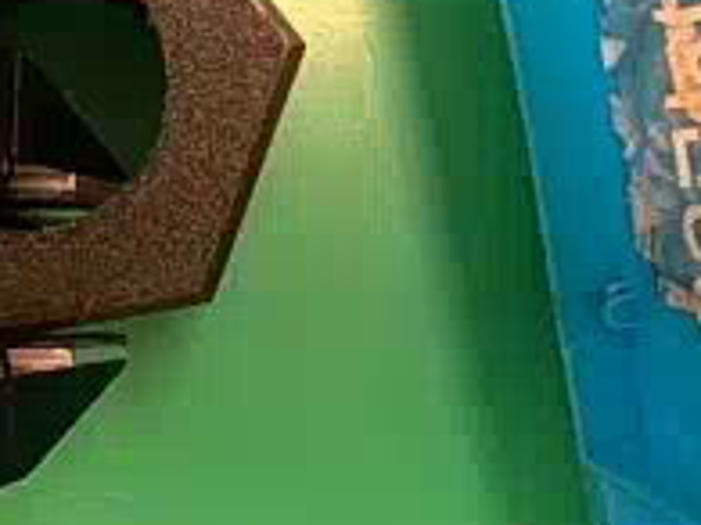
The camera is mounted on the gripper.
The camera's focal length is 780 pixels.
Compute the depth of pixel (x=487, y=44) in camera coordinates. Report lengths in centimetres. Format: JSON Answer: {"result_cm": 22.1}
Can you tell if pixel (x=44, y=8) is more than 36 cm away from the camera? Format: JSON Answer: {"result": false}
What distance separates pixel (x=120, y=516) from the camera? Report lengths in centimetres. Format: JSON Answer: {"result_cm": 21.0}
